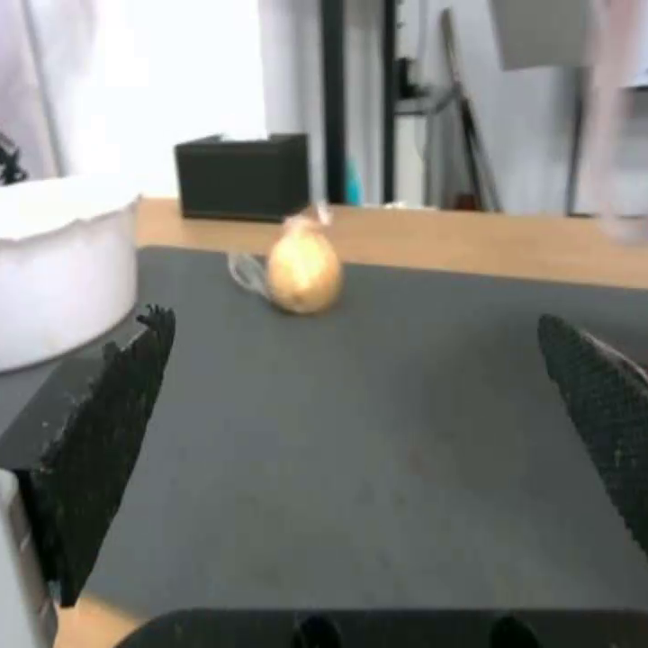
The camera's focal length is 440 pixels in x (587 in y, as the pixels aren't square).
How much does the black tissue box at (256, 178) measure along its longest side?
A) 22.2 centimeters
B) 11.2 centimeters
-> A
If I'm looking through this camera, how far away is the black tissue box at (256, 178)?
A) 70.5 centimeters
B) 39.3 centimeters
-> A
